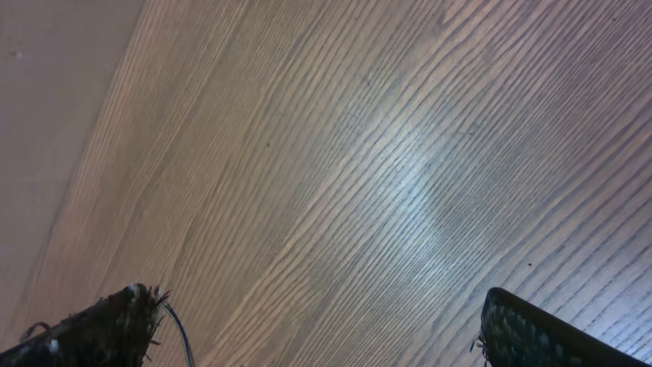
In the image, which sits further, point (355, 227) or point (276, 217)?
point (276, 217)

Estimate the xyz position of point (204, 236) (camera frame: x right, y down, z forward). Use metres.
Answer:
(-0.153, 0.069, 0.424)

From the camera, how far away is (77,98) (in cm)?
48.6

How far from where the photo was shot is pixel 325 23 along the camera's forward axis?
345mm

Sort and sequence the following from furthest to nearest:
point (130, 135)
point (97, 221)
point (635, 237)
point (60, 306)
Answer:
1. point (60, 306)
2. point (97, 221)
3. point (130, 135)
4. point (635, 237)

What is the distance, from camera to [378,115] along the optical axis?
323 millimetres

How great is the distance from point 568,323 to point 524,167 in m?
0.128

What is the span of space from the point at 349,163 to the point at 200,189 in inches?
8.18

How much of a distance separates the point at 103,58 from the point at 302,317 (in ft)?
1.497

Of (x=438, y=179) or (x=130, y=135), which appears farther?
(x=130, y=135)

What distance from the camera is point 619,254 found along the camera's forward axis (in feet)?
0.806

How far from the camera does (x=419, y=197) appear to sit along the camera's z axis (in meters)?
0.308

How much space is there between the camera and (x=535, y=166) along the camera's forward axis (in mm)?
268

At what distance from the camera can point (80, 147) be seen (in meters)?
0.532

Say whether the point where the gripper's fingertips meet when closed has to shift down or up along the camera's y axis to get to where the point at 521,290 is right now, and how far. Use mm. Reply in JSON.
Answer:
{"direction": "down", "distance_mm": 55}

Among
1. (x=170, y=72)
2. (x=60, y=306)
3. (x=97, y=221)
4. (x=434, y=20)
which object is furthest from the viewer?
(x=60, y=306)

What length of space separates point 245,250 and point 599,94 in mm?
369

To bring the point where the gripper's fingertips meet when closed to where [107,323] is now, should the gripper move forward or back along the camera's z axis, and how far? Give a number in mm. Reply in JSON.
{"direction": "back", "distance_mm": 22}

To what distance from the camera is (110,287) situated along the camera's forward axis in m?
0.511

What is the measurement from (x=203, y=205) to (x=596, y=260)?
15.90 inches

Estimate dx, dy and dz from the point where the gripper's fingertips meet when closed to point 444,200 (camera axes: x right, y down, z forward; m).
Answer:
(0.110, -0.018, 0.204)

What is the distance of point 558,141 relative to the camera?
260 millimetres

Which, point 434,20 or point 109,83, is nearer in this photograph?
point 434,20

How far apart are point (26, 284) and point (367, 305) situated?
672mm

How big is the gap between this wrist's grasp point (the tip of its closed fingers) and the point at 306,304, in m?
0.286

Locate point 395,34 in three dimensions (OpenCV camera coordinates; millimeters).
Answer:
(69, -141, 314)

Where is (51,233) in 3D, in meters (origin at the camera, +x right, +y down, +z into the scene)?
(-0.482, 0.092, 0.581)
